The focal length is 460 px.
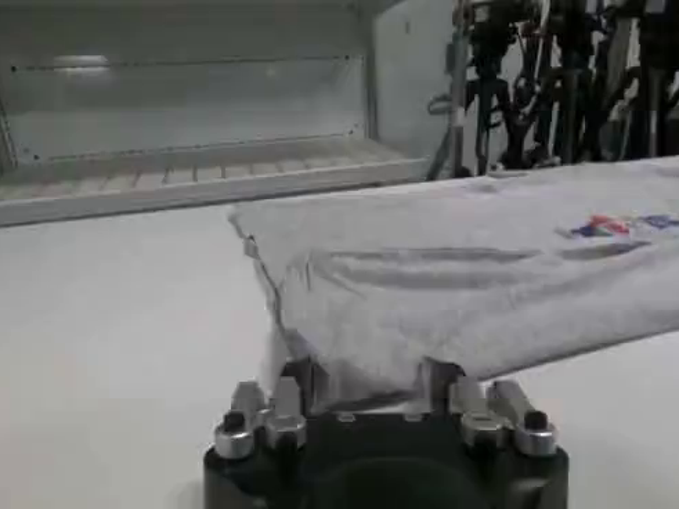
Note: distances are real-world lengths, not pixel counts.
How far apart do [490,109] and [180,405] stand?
1101mm

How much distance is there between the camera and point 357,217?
0.460 metres

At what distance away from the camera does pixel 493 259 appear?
1.157 feet

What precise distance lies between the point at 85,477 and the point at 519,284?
0.886 ft

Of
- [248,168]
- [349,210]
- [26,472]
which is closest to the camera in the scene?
[26,472]

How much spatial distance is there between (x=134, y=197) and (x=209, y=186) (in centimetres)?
13.9

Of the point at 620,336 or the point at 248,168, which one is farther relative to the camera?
the point at 248,168

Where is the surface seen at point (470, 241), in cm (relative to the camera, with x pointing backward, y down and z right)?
(-39.7, -1.1, 11.5)

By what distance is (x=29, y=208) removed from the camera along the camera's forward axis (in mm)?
811

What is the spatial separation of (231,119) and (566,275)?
1059mm

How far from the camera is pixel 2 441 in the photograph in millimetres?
202

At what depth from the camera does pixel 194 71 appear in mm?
1141

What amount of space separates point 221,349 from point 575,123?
1.403 meters

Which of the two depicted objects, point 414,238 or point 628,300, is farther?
point 414,238

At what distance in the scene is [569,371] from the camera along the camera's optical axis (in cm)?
22.7

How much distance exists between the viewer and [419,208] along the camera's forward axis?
485 millimetres

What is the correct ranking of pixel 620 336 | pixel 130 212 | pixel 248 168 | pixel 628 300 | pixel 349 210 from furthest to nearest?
pixel 248 168 > pixel 130 212 > pixel 349 210 > pixel 628 300 > pixel 620 336

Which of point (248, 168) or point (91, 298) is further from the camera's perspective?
point (248, 168)

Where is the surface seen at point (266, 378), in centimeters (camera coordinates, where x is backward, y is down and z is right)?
(-23.7, 6.5, -3.8)

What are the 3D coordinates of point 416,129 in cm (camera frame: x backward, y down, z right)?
(-133.6, -36.5, 22.7)

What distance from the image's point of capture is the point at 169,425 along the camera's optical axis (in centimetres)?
20.8

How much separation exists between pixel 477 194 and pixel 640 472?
0.393 m

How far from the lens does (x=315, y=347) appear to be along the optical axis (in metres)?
0.253
